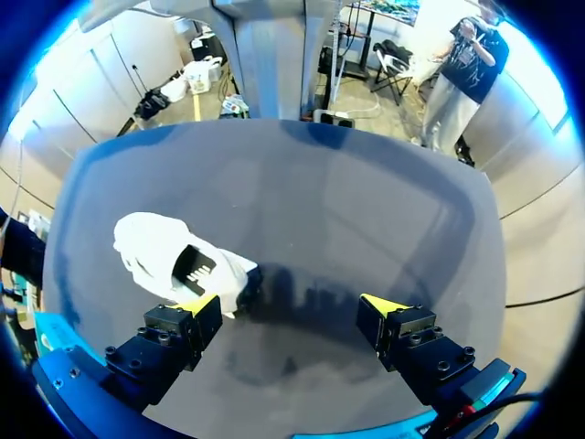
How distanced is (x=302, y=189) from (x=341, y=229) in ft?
0.32

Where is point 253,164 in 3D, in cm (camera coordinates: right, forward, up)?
(-7.1, 35.2, 11.4)

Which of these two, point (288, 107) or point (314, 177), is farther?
point (288, 107)

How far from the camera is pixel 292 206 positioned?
0.33 meters

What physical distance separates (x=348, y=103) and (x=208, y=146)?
65.05 inches

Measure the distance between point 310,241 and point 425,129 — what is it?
1.74 m

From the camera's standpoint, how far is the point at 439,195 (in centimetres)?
34.1

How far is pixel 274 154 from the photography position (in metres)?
0.36

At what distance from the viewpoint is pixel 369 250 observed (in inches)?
11.84

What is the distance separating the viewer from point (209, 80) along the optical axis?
5.068ft

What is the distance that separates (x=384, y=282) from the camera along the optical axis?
0.930 feet

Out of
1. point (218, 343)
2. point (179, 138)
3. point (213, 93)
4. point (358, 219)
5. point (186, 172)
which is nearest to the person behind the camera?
point (218, 343)

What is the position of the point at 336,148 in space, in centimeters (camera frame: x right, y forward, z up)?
(9.4, 36.8, 15.4)

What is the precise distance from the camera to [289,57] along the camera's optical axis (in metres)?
0.46

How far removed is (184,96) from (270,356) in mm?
2471

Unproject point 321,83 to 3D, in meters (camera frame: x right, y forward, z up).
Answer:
(0.301, 1.537, 1.391)

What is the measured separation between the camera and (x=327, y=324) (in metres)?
0.26

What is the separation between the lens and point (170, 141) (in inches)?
14.97

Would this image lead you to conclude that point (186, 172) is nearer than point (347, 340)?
No

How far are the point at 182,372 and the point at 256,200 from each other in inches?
13.56

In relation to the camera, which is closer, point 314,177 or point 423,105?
point 314,177

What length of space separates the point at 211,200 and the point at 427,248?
1.360 feet

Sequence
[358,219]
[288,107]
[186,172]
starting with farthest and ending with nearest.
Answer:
[288,107]
[186,172]
[358,219]
